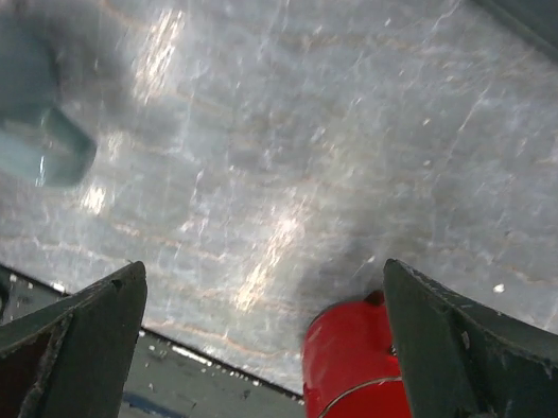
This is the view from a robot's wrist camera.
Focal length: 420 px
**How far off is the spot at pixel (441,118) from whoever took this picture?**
Approximately 25.9 centimetres.

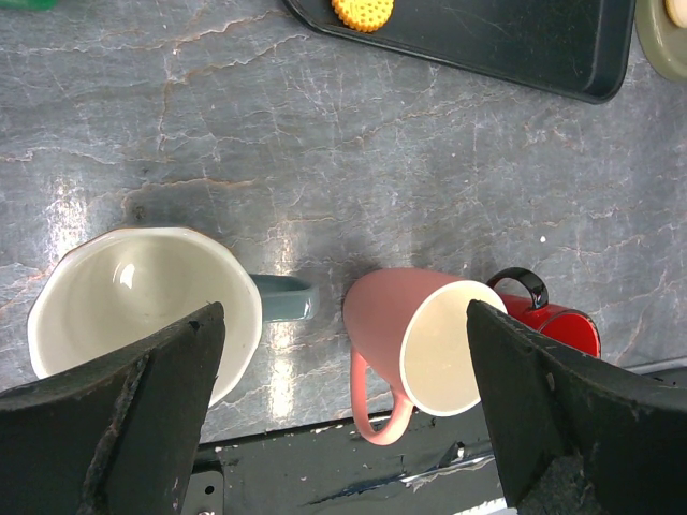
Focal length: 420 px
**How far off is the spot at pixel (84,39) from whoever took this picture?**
Approximately 23.3 centimetres.

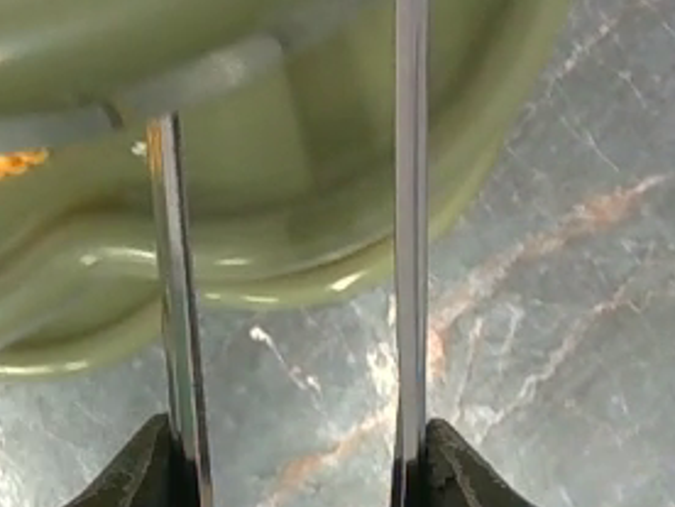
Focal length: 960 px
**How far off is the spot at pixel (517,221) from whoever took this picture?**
Approximately 33.3 centimetres.

